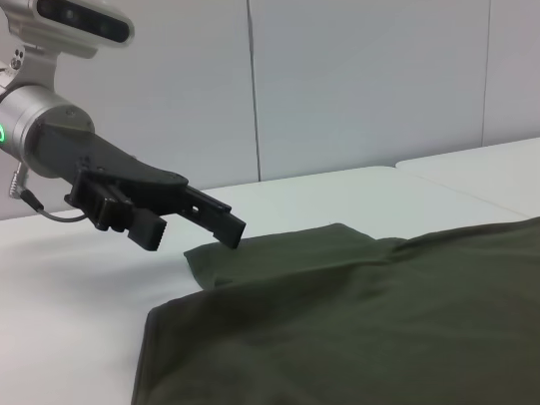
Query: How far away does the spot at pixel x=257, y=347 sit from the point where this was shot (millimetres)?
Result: Approx. 438 millimetres
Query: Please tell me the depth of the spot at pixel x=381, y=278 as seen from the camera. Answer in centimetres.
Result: Approx. 53.2 centimetres
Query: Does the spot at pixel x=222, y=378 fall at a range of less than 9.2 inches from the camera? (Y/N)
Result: N
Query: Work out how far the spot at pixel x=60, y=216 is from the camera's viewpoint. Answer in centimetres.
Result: Approx. 77.5 centimetres
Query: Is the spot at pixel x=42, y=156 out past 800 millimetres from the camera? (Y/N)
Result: N
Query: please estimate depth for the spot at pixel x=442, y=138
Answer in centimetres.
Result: Approx. 99.4 centimetres
